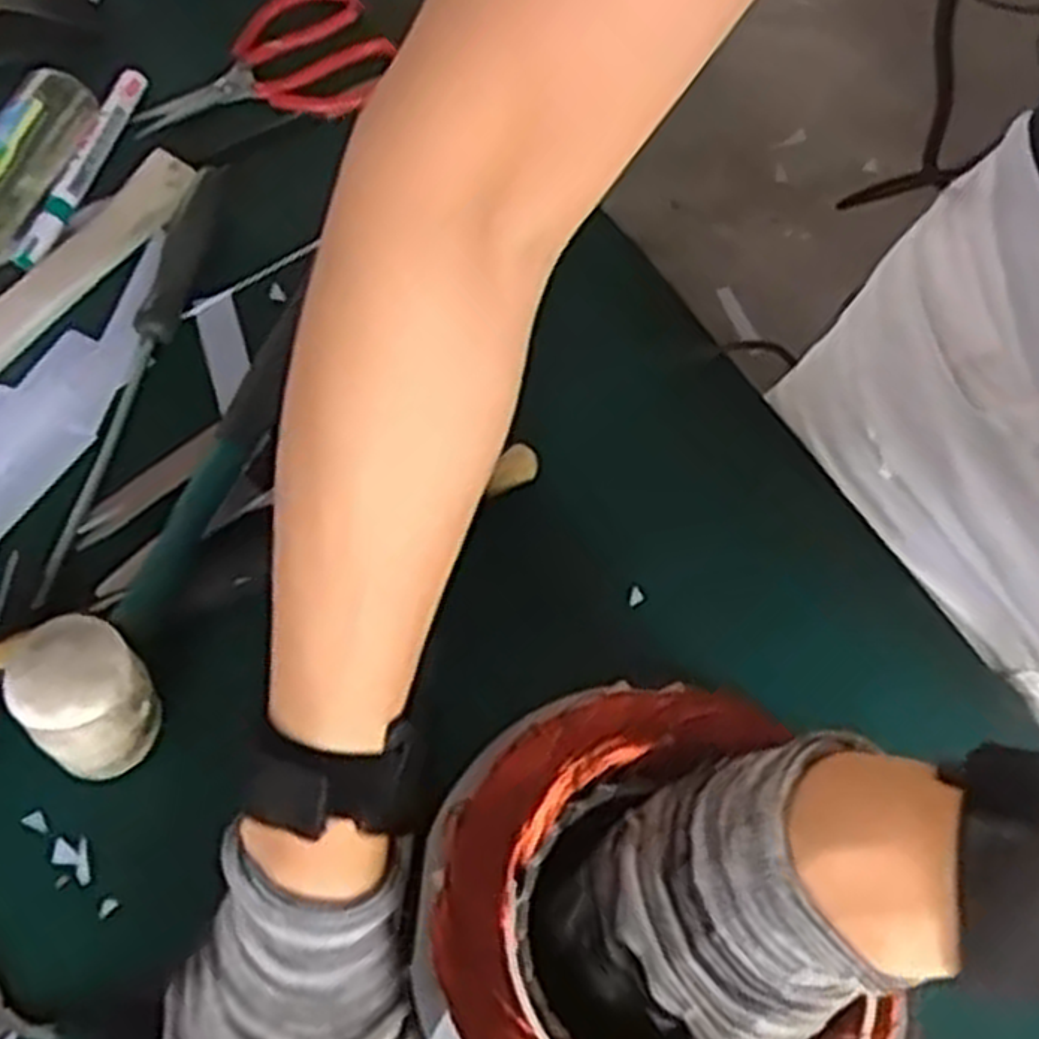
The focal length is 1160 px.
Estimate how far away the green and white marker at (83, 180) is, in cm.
64.8
